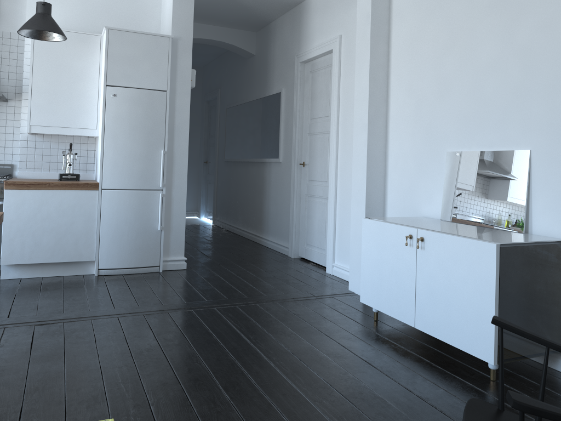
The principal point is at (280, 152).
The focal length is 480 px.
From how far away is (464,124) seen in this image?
11.2 feet

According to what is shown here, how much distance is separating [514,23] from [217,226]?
6421 mm

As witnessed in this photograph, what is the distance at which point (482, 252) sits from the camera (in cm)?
253

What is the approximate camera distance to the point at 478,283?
2.55 metres

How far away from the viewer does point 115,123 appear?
15.2ft

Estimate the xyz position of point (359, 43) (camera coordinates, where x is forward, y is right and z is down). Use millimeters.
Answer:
(4341, 707, -989)

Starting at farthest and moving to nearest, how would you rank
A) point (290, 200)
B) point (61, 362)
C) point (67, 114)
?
1. point (290, 200)
2. point (67, 114)
3. point (61, 362)

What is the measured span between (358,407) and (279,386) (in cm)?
40

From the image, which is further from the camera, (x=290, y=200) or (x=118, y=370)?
(x=290, y=200)

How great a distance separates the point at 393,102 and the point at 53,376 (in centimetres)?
316

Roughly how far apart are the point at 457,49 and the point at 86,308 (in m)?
3.30

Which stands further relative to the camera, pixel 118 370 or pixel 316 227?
pixel 316 227

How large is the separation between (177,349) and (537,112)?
256cm

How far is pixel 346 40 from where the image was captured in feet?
16.1

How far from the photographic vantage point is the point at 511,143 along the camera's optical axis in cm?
306

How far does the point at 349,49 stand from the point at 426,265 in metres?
2.60

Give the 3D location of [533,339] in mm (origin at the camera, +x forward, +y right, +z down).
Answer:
(1429, 750, 551)

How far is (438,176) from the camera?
3638 millimetres

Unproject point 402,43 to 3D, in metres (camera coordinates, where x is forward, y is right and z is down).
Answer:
(4.09, 1.04, -0.93)

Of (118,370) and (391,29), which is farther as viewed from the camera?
(391,29)

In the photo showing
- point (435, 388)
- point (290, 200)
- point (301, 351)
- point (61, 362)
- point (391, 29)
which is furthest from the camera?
point (290, 200)

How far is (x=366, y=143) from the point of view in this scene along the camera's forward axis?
13.7 feet

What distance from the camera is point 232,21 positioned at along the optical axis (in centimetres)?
675
